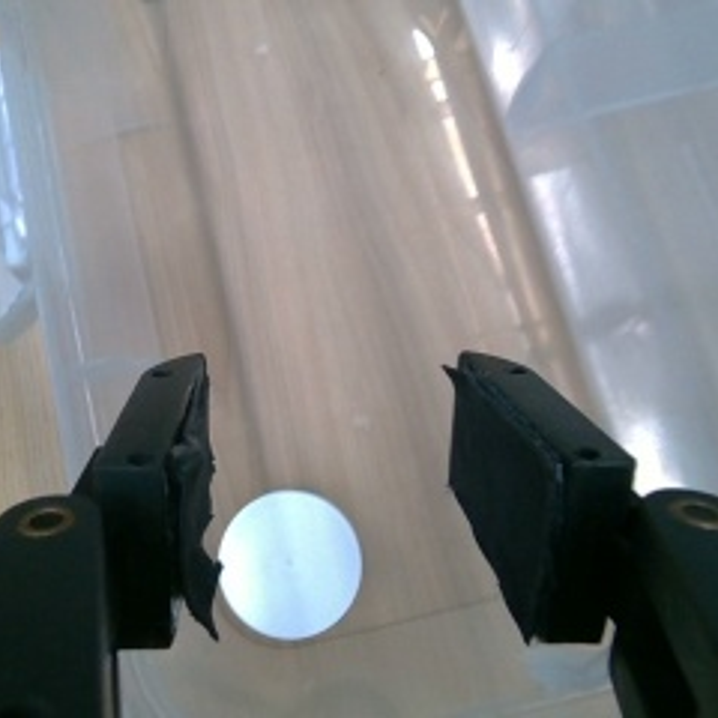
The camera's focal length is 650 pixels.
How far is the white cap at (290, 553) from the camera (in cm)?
17.4
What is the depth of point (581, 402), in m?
0.238
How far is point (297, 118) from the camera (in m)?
0.268
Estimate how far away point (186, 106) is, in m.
0.272
